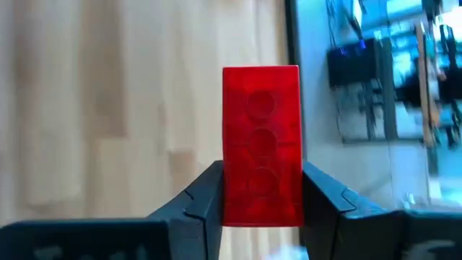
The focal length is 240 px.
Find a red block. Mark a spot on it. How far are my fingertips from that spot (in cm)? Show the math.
Where the fingertips would meet: at (259, 171), depth: about 10.9 cm
Red block: at (262, 129), depth: about 9.3 cm
Ahead = object depth - fingertip depth = 9.3 - 10.9 = -1.6 cm
Right of the fingertips: about 0.0 cm
Down from the fingertips: about -1.9 cm
Straight-line distance = sqrt(ahead^2 + right^2 + down^2) = sqrt((-1.6)^2 + 0.0^2 + (-1.9)^2) = 2.5 cm
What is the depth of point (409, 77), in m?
2.434
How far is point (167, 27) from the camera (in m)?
0.284
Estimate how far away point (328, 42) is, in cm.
279.7
